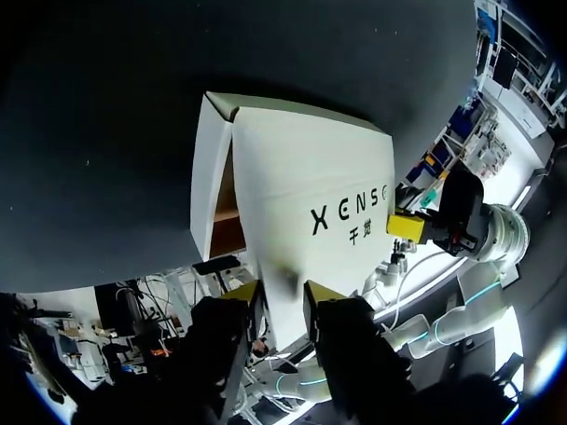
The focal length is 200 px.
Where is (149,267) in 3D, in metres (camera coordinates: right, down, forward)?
(-0.166, 0.070, 0.197)

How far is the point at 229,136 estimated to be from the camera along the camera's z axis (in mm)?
88

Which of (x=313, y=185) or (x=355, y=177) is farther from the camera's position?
(x=355, y=177)

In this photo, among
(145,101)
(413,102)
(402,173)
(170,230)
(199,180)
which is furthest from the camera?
(402,173)

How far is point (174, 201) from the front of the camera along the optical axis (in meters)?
0.152

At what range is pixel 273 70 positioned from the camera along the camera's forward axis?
108 millimetres

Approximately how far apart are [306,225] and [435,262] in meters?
4.993

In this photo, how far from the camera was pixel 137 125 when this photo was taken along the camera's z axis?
86 mm

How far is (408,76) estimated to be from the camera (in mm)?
174

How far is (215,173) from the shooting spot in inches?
4.17

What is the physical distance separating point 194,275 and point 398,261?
1.447 metres

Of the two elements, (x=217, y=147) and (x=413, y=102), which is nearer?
(x=217, y=147)

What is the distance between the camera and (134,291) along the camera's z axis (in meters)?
0.778

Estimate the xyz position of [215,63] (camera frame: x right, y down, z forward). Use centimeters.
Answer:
(-3.9, -8.6, 8.5)

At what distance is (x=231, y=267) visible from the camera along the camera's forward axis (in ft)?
3.472

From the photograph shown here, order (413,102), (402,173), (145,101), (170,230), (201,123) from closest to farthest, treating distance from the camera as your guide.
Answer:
(145,101)
(201,123)
(170,230)
(413,102)
(402,173)

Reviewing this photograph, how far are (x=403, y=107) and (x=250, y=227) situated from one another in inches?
11.47

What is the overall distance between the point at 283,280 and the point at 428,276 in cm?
511.7

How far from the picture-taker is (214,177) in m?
0.108

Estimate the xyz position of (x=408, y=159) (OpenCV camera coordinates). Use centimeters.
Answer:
(34.7, -14.5, 45.2)

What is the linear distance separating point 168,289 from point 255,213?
3.550 feet

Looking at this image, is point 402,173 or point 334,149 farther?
point 402,173

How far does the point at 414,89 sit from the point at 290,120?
258 millimetres
